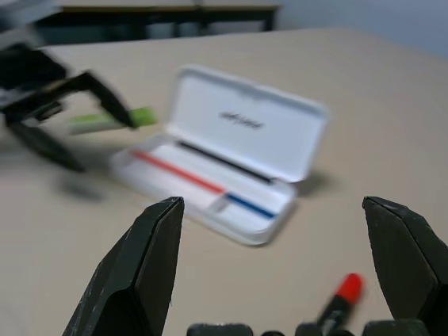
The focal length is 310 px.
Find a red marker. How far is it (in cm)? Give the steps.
Pixel: (334, 317)
Opposite edges: (331, 299), (350, 311)
Apparent size = √((350 - 331)² + (311 - 299)²) = 22 px
Physical size ≈ 1.6 cm
Depth = focal length × physical size / apparent size = 310 × 1.6 / 22 = 22.5 cm
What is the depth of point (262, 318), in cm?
22.5
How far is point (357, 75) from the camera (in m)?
0.699
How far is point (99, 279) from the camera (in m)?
0.078
